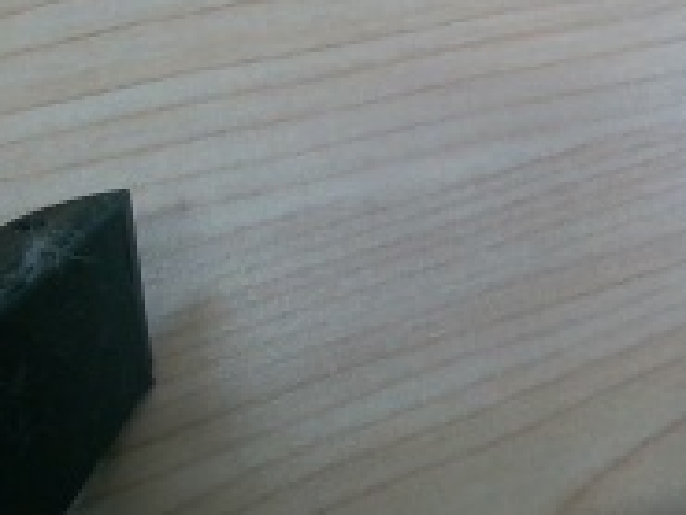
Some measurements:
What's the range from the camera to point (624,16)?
approximately 11.2 cm
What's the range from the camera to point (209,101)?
approximately 11.5 cm
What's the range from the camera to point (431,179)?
approximately 10.7 cm
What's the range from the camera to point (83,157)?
approximately 11.5 cm
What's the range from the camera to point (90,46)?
approximately 12.1 cm
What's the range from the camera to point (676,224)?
approximately 10.0 cm
